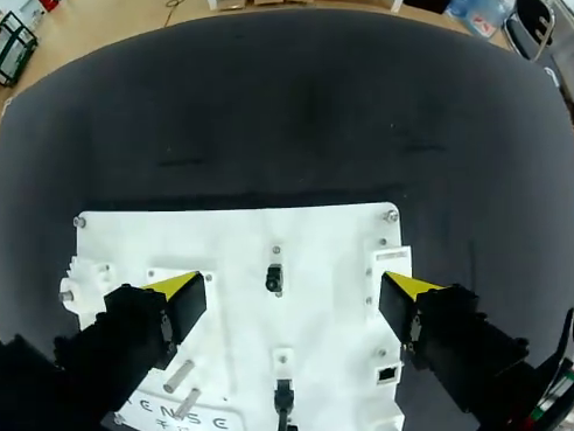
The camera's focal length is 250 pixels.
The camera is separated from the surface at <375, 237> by 0.17 m.
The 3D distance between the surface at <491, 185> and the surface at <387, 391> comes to 0.22 m.
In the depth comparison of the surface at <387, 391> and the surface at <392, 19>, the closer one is the surface at <387, 391>.
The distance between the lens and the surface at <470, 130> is 0.19 m.
